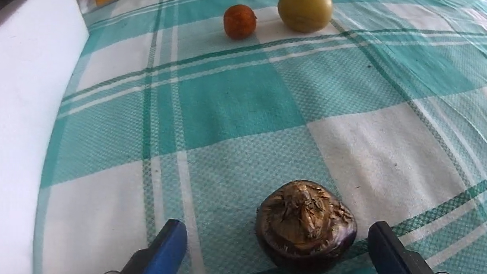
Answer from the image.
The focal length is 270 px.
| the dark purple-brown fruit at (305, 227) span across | 1.6 inches. |
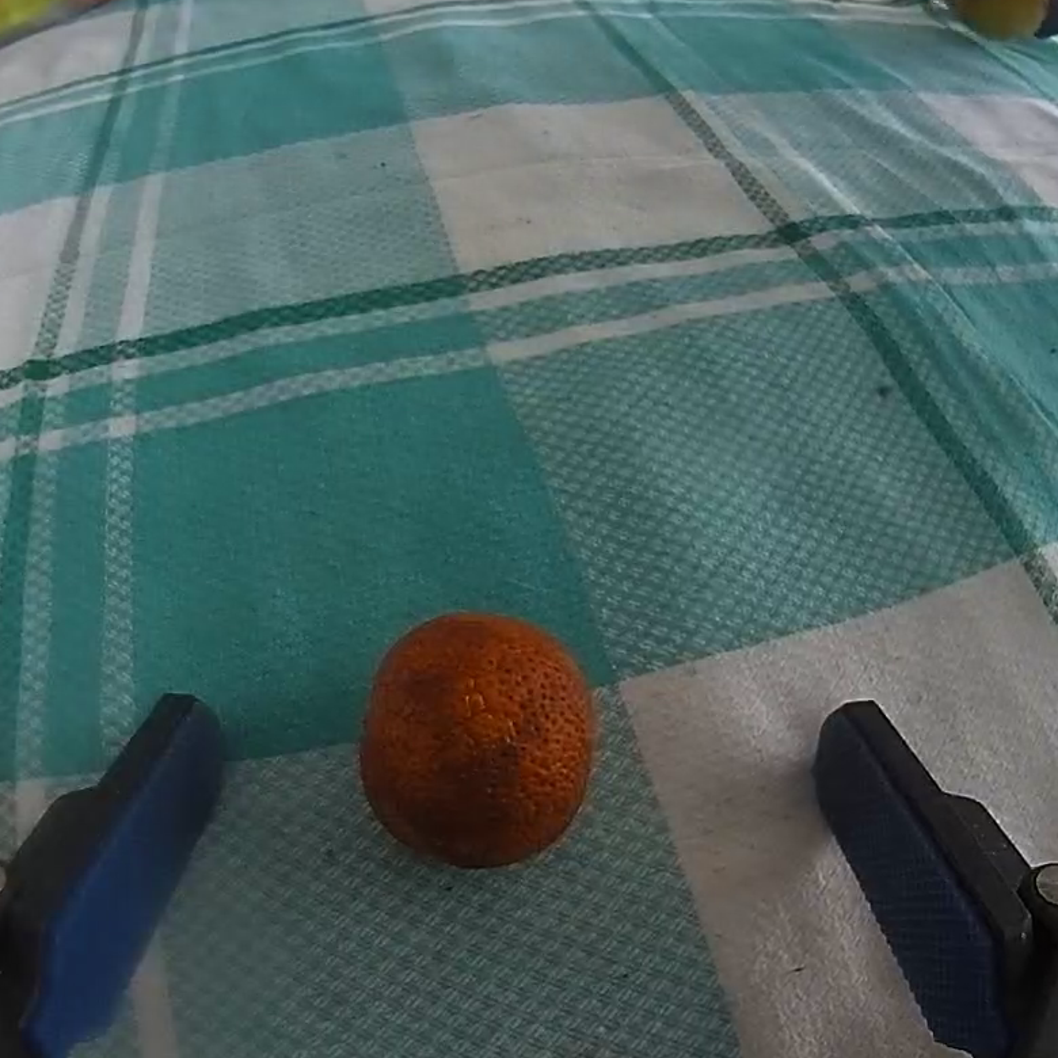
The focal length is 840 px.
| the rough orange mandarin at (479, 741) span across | 1.1 inches. |
